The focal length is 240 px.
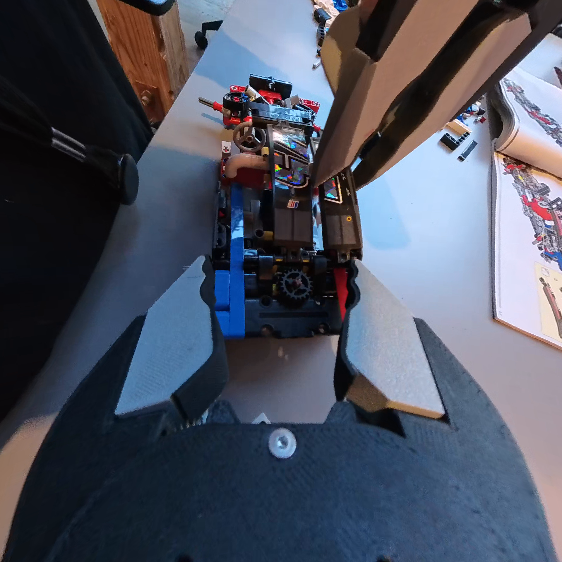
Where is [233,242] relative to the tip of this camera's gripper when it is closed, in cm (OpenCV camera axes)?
(-2.8, -0.9, -1.1)

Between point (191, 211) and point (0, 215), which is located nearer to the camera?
point (0, 215)

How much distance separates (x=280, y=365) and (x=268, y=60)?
13.80 inches

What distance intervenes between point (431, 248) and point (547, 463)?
190mm

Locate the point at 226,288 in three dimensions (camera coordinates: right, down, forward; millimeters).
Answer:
(-31, 4, 132)

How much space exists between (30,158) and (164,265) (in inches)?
3.51

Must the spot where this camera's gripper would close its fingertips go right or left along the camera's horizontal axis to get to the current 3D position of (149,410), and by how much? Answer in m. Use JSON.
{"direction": "left", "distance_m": 0.033}

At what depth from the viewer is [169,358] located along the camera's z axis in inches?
2.87

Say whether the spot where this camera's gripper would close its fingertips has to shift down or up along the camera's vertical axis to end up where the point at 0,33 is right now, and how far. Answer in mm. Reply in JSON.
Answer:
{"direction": "up", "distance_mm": 77}

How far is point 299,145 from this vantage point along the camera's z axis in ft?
0.501

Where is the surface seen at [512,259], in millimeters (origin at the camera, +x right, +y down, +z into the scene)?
(247, -23, 251)

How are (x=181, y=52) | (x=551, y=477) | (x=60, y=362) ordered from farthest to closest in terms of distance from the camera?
(x=181, y=52) > (x=551, y=477) > (x=60, y=362)

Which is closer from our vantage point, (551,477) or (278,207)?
(278,207)

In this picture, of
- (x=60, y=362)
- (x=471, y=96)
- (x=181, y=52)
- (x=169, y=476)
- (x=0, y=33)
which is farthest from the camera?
(x=181, y=52)

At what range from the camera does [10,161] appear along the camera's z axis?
0.298 feet

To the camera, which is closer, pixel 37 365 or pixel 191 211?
pixel 37 365

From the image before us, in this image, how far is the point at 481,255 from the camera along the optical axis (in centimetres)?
24.7

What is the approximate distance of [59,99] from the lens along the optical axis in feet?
0.360

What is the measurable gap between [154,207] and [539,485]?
0.362 metres

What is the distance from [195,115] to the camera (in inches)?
9.16

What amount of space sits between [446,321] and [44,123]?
294mm

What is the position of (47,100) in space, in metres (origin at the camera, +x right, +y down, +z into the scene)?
(-0.103, -0.080, 0.104)

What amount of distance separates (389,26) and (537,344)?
287 mm

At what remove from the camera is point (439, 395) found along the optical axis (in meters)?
0.063

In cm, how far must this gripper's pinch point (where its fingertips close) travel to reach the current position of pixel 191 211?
9.6

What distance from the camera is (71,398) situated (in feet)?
0.203

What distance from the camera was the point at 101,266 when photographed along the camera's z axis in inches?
6.54
